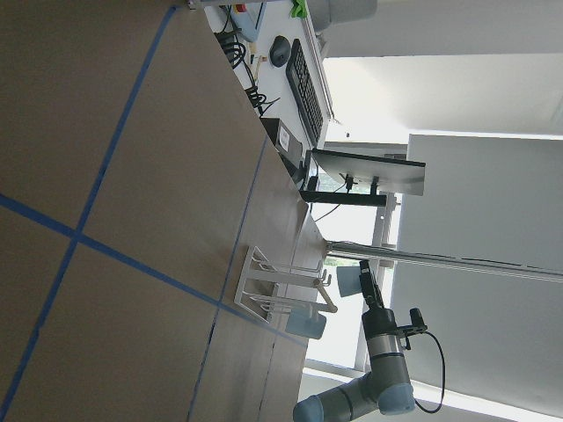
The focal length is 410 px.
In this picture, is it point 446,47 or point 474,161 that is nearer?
point 446,47

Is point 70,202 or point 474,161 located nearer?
point 70,202

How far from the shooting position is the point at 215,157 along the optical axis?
72.9cm

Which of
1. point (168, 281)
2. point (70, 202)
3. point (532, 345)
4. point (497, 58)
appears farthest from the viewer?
point (532, 345)

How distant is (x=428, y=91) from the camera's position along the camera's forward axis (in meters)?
2.504

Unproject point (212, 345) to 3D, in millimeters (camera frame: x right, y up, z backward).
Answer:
(-134, -256, -789)

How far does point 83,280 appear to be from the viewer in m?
0.469

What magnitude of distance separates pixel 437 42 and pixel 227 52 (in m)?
1.814

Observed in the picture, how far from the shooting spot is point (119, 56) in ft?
1.599

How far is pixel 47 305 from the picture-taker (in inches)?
16.81

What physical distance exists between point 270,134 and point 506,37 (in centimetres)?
173.3

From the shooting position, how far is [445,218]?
2704mm

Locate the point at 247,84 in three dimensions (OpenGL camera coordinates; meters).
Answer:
(-0.088, 0.329, -1.047)

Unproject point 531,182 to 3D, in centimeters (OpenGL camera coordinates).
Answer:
(159.0, 19.7, -259.8)

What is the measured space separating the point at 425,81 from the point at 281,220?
176.8 cm

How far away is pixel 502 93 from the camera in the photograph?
237.3 centimetres

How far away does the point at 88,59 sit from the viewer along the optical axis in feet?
1.460

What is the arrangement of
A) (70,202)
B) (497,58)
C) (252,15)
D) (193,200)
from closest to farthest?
(70,202)
(193,200)
(252,15)
(497,58)

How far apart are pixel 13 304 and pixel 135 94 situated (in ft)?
0.921

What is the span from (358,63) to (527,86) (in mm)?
947

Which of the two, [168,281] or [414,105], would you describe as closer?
[168,281]

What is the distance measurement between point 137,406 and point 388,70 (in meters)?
2.293

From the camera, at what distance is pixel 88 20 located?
440mm
